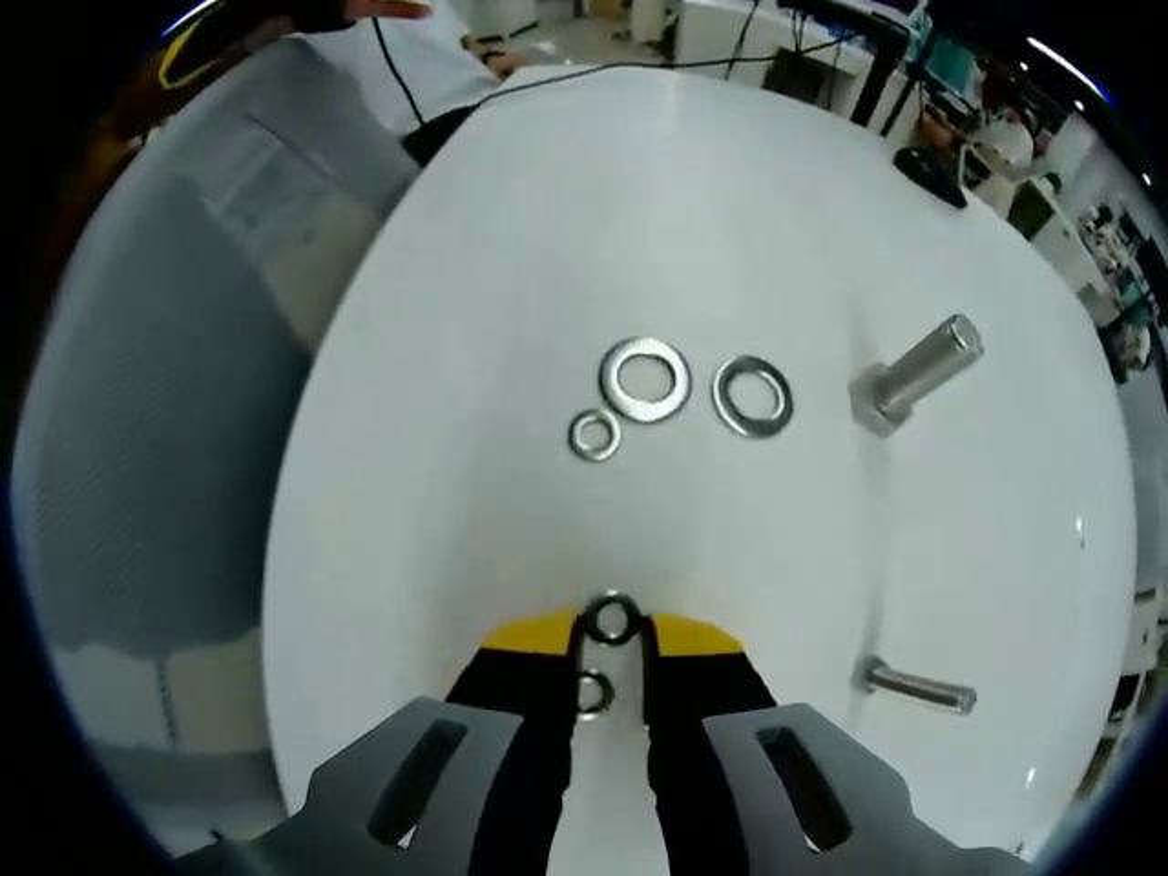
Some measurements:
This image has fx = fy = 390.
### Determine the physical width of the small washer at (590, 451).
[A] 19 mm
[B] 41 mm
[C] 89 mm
A

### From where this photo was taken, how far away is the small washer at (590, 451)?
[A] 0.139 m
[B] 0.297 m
A

